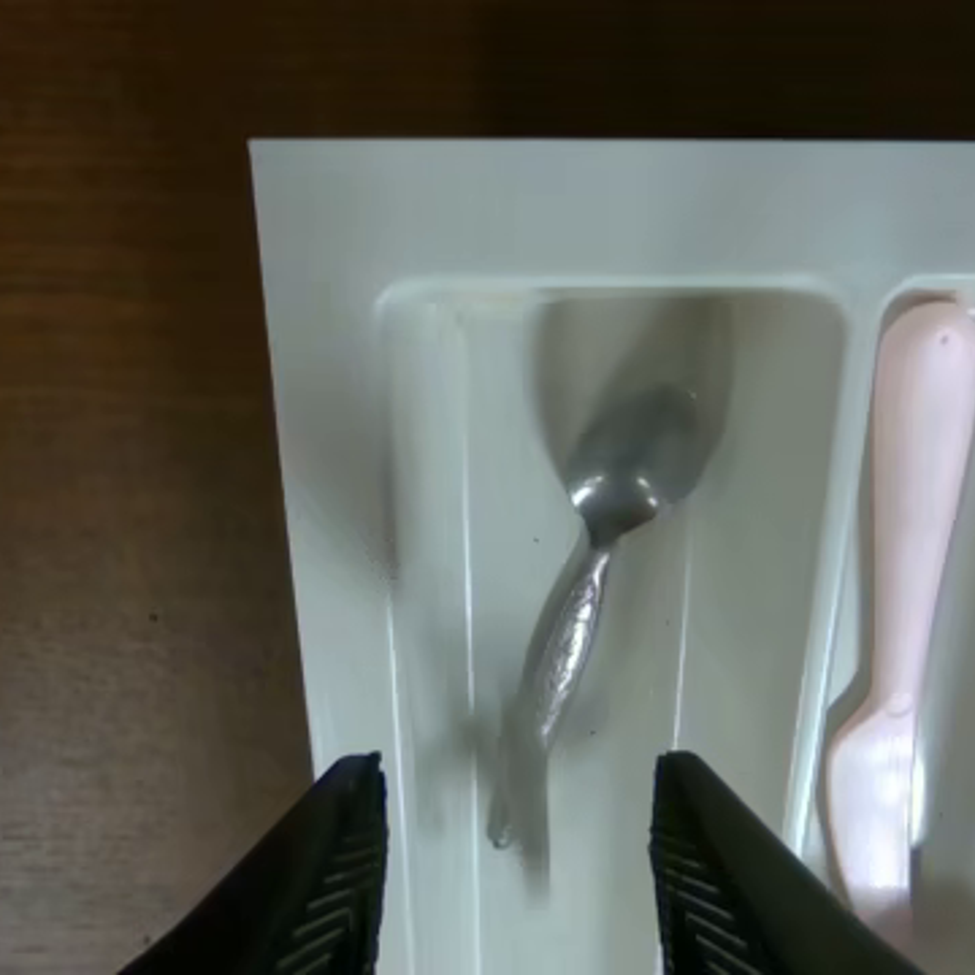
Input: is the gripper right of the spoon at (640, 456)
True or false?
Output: False.
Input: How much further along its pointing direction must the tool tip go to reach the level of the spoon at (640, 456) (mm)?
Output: 106 mm.
